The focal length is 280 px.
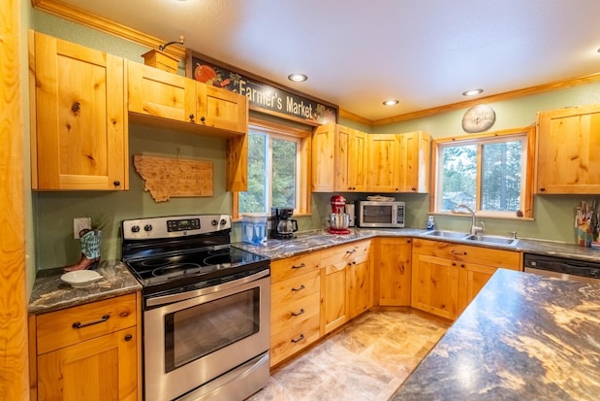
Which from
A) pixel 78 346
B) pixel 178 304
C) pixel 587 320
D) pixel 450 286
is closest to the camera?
pixel 587 320

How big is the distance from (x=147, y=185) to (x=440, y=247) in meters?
2.74

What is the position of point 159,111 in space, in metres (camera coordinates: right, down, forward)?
(-0.87, -0.55, 1.73)

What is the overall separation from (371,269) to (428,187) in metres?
1.34

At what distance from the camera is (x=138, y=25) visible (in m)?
1.82

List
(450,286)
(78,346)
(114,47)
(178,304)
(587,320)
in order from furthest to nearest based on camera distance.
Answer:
(450,286)
(114,47)
(178,304)
(78,346)
(587,320)

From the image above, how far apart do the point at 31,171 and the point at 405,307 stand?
133 inches

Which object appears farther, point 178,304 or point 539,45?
point 539,45

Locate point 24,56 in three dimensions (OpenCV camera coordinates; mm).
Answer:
(-1171, -611, 1199)

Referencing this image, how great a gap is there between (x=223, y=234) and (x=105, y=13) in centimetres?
164

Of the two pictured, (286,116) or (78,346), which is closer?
(78,346)

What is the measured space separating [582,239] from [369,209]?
1988 millimetres

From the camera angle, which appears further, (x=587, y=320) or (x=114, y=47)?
(x=114, y=47)

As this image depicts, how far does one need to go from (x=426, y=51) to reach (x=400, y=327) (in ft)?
8.23

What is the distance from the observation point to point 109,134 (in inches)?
61.8

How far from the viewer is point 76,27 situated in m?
1.70

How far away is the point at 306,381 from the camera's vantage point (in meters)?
2.04

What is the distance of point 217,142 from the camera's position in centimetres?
234

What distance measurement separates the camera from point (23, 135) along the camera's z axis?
1.12m

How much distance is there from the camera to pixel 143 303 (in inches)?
55.5

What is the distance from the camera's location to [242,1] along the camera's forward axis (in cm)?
156

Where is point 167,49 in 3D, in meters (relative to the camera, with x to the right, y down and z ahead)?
(-0.96, -1.09, 2.02)

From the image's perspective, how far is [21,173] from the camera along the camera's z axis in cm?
102
